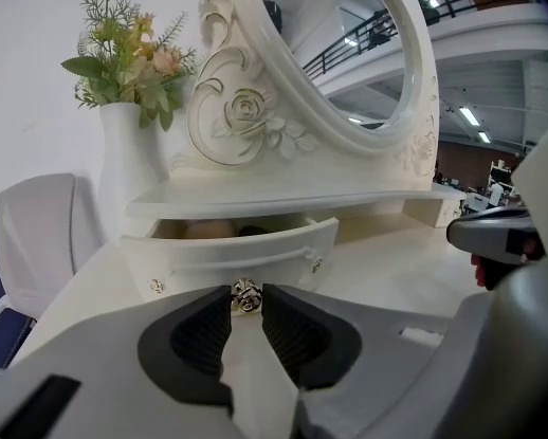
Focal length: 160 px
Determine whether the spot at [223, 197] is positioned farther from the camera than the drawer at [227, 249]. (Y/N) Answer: Y
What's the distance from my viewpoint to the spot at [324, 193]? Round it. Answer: 0.16 m
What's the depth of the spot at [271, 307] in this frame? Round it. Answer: 0.10 m
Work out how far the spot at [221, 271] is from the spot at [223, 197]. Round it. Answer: 0.06 m
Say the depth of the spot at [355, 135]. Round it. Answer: 0.26 m
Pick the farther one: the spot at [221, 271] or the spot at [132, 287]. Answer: The spot at [132, 287]
